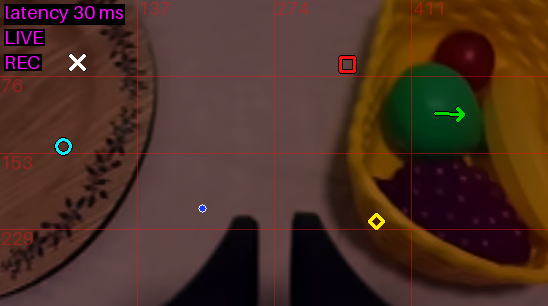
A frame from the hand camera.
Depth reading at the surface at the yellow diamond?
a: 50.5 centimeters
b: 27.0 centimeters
b
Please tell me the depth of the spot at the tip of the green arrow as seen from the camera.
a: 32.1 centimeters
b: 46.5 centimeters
a
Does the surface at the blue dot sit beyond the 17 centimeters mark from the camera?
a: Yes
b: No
a
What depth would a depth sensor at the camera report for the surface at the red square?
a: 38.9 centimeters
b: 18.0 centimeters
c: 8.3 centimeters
a
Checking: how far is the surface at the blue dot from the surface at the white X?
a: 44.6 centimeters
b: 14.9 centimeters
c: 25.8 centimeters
b
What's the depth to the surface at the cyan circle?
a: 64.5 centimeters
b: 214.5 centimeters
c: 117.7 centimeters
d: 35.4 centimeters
d
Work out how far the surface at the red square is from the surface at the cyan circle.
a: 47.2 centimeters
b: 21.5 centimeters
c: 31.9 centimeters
b
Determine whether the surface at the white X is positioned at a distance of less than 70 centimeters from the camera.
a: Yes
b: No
a
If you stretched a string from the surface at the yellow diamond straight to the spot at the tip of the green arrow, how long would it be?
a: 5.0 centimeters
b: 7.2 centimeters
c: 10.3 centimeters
c
